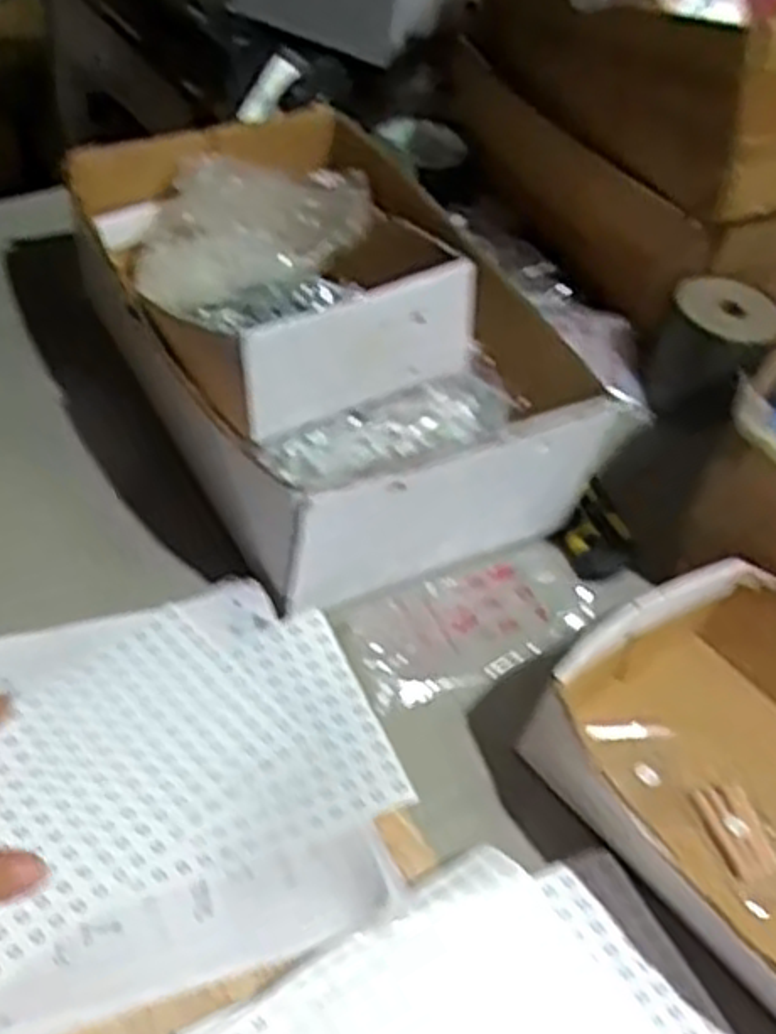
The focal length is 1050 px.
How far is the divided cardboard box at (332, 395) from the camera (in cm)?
67.0
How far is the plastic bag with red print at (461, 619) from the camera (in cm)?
61.5
